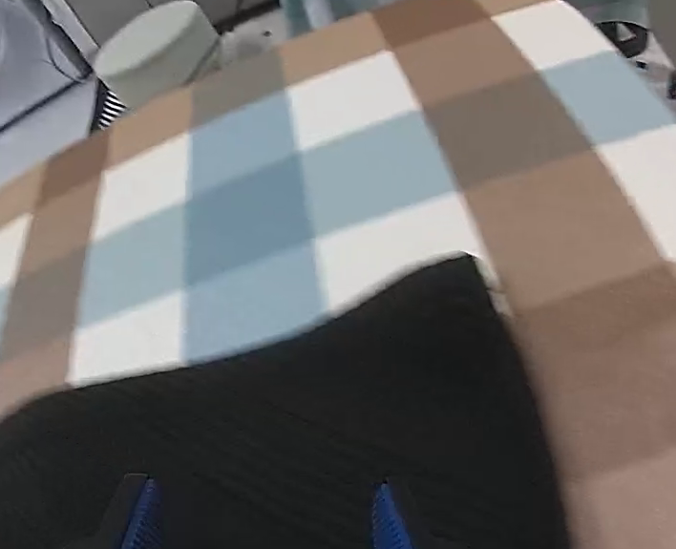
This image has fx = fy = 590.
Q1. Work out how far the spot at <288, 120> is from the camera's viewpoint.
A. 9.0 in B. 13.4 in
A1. B.

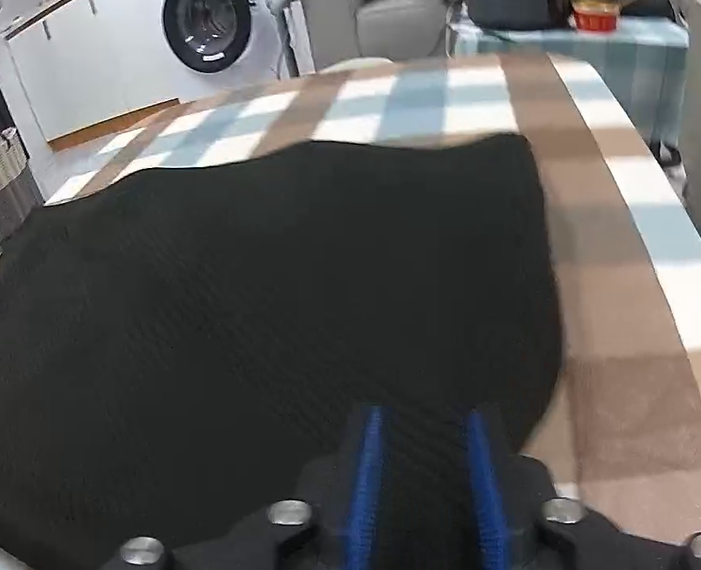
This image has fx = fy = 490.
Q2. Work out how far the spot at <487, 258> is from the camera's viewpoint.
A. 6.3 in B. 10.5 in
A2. B.

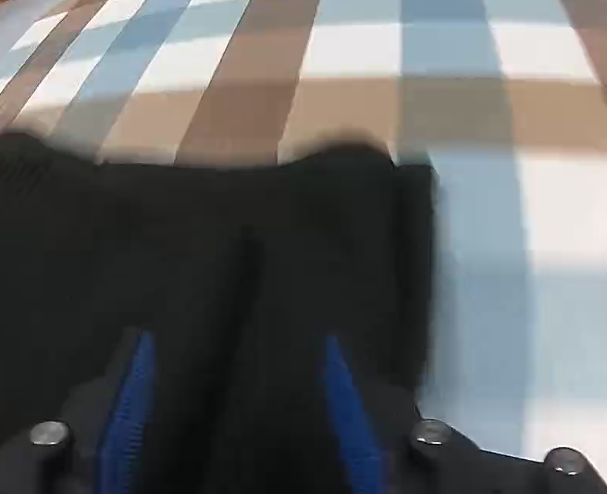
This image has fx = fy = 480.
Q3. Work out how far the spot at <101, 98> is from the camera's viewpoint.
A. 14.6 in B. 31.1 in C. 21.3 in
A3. A.

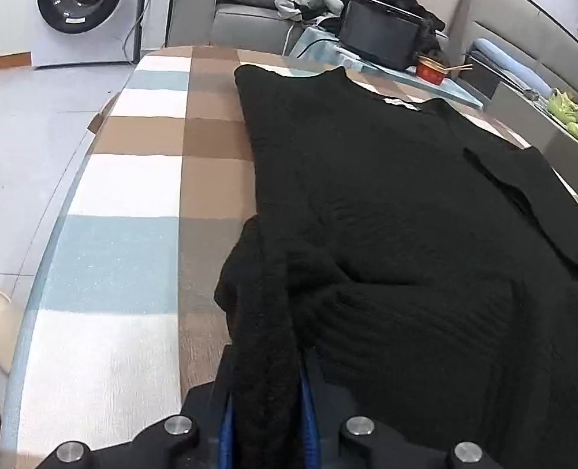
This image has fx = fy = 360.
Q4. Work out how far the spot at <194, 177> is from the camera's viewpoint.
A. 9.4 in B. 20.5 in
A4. A.

